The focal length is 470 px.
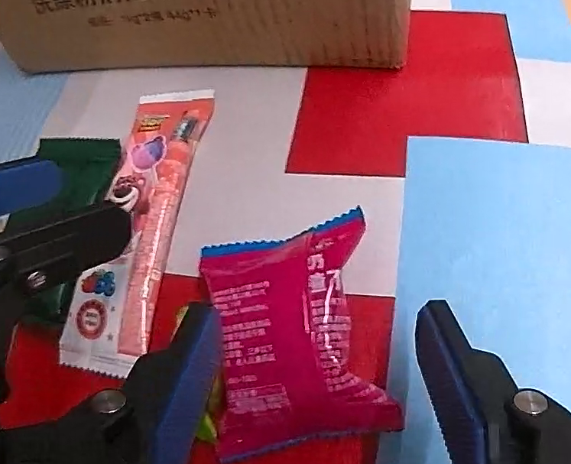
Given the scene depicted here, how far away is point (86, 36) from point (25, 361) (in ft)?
0.524

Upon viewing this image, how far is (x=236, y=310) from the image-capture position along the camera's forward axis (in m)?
0.131

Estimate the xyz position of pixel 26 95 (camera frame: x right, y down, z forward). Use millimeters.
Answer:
(-161, -79, 250)

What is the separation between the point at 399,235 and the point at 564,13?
15.8 centimetres

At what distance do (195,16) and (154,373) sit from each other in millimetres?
157

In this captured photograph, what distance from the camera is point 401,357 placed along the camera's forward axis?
14.2 centimetres

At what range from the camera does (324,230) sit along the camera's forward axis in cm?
14.6

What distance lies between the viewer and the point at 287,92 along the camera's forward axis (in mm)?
203

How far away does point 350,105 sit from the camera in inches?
7.57

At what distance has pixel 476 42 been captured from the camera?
196 millimetres

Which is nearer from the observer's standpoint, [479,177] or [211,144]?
[479,177]

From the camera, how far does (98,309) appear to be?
16.2 centimetres

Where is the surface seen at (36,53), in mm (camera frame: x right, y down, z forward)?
(-149, -100, 235)

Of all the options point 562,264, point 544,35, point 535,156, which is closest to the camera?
point 562,264

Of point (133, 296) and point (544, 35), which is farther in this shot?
point (544, 35)

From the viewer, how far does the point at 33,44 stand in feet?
0.742

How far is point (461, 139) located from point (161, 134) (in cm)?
12.3
